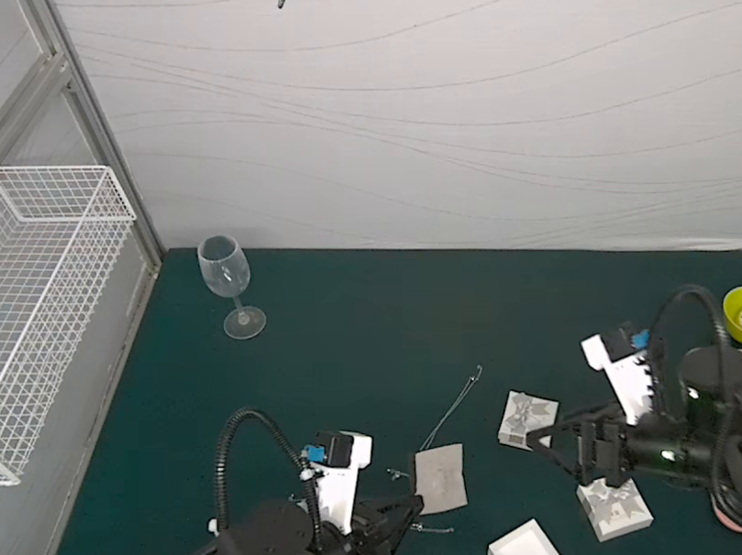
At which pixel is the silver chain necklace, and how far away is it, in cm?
(439, 426), 101.2 cm
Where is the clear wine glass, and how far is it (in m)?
(223, 261), 0.988 m
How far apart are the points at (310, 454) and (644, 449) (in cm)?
30.7
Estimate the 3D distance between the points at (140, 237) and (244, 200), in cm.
20.6
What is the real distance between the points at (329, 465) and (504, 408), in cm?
41.7
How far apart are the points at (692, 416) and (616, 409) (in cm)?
7.9
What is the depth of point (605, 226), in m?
1.225
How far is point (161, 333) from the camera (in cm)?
113.5
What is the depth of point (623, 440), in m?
0.624
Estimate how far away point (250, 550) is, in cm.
52.2
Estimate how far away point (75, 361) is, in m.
0.693
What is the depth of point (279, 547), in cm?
53.2
